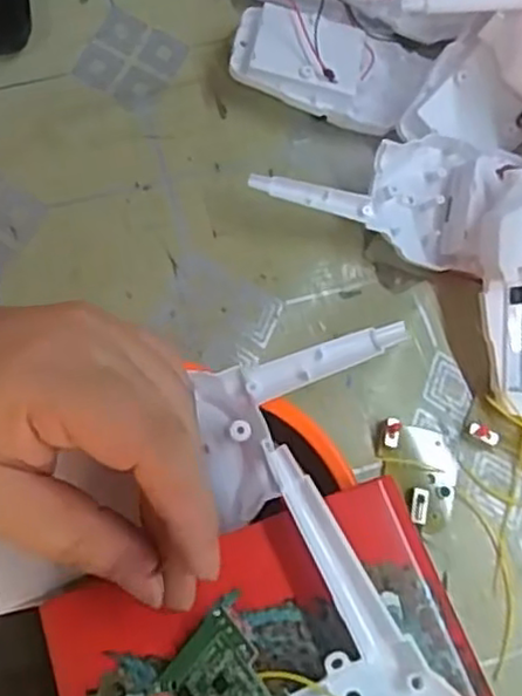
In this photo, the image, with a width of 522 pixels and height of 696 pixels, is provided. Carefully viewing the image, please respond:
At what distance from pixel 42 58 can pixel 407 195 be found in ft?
0.719

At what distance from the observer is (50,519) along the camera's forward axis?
0.676 feet

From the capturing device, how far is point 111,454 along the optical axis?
19.3 cm

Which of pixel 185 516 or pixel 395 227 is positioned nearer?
pixel 185 516

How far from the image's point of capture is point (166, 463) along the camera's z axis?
19.6cm

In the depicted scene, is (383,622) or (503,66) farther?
(503,66)

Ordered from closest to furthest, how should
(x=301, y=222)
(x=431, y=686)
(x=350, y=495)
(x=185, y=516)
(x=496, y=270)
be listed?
(x=185, y=516) → (x=431, y=686) → (x=350, y=495) → (x=496, y=270) → (x=301, y=222)

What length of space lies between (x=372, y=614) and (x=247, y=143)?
249 mm

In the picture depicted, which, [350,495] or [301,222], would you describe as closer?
[350,495]

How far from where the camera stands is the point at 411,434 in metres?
0.349

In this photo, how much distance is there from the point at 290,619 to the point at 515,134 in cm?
27.3

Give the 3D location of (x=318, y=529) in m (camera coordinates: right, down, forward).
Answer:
(0.016, 0.052, 0.237)

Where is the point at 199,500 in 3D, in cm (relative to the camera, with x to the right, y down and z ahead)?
(-1.7, 3.8, 20.0)

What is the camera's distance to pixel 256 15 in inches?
14.99

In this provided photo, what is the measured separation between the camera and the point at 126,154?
1.252 ft

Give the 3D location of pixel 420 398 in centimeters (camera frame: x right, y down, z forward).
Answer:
(7.1, 2.0, 35.8)

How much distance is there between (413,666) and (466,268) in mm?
199

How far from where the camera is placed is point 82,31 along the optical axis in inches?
15.95

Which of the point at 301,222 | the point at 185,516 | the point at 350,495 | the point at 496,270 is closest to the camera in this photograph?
the point at 185,516

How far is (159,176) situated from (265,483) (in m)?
0.184

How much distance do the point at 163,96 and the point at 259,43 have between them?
2.45 inches

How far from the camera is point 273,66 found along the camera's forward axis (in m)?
0.367

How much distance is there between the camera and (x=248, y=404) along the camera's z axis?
0.269 metres
